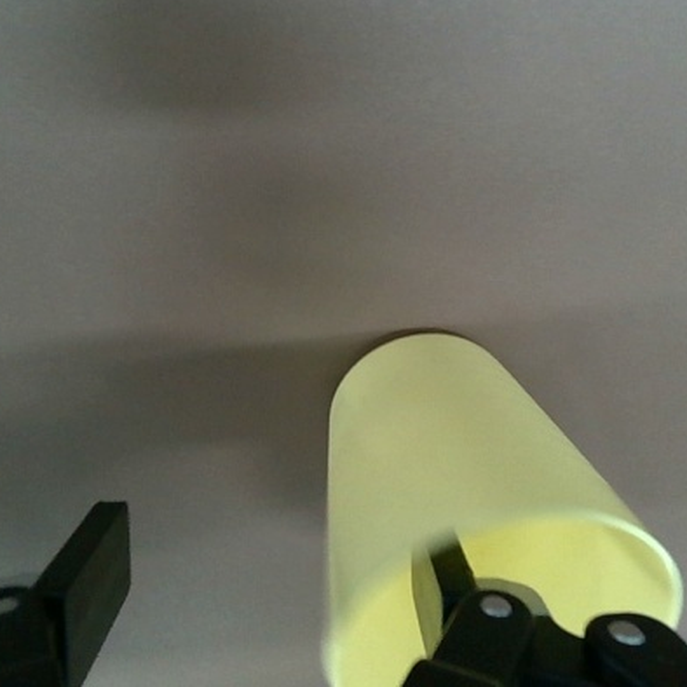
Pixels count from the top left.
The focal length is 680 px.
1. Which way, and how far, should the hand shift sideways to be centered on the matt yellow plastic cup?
Right 39 millimeters.
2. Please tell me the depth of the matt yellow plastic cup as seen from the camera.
148 millimeters.
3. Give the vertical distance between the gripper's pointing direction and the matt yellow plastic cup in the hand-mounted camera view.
Up 25 millimeters.
